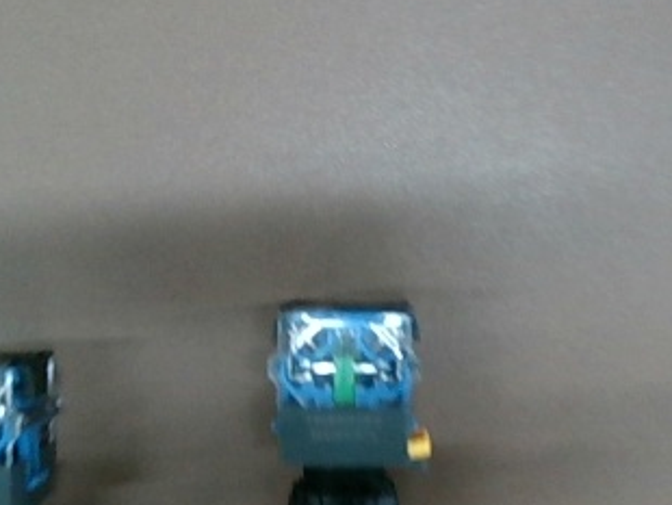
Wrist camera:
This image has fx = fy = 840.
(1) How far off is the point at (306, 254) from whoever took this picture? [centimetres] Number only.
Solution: 23.6
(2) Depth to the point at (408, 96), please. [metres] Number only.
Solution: 0.233
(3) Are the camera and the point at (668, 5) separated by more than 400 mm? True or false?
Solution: false
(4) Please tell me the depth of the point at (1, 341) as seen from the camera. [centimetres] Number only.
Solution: 24.1
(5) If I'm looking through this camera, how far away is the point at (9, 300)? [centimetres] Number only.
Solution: 24.0
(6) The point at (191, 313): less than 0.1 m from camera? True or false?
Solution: false
